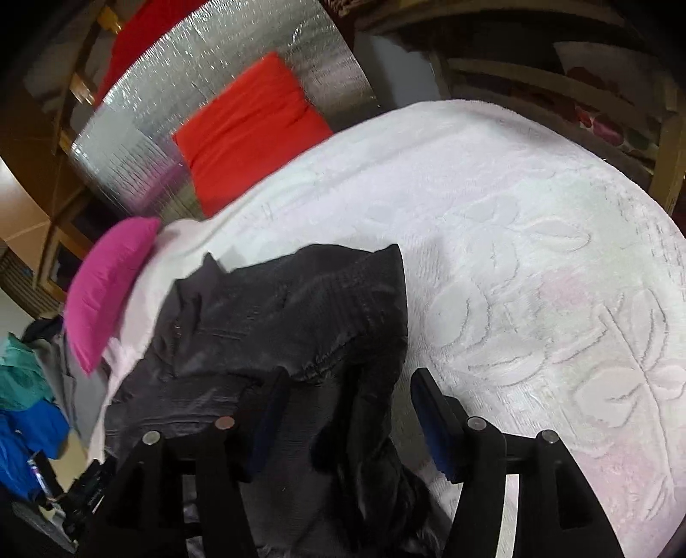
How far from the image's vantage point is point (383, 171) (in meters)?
0.299

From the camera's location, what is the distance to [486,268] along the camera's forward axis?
17.5 centimetres

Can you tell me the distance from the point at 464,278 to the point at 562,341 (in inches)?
3.38

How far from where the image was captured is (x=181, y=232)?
0.517 meters

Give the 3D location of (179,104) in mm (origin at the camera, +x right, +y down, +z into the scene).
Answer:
(-516, -606, 509)

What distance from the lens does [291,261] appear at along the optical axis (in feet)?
0.770

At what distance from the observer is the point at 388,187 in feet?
0.901

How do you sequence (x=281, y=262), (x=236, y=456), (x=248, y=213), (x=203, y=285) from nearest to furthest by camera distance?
(x=236, y=456) < (x=281, y=262) < (x=203, y=285) < (x=248, y=213)

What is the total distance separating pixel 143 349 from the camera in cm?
41.1

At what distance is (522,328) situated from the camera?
0.467 feet

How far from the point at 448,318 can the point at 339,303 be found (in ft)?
0.251

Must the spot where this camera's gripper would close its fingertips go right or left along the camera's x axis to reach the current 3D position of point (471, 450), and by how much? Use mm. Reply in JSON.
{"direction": "right", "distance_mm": 36}

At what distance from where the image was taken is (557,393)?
0.111 meters

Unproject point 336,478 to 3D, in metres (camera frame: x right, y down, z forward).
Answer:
(-0.006, 0.091, 0.115)

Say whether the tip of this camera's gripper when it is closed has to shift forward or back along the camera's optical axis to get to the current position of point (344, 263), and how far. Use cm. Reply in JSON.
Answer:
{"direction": "forward", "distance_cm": 6.9}

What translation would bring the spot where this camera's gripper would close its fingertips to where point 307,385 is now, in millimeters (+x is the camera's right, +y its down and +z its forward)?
(-25, 13, 23)

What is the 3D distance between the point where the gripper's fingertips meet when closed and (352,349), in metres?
0.017

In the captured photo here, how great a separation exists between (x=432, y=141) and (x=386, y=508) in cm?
38.8

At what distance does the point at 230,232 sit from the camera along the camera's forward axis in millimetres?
424

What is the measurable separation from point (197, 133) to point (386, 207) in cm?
68.6

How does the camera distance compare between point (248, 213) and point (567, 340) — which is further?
point (248, 213)

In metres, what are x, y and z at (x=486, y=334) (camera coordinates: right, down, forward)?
(0.091, 0.021, 0.154)

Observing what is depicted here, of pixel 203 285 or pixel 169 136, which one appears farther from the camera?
pixel 169 136

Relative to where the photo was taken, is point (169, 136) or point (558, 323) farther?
point (169, 136)

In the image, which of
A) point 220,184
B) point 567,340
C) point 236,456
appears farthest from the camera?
point 220,184

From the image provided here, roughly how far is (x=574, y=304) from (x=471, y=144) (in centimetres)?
23.9

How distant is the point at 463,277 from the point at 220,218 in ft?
1.624
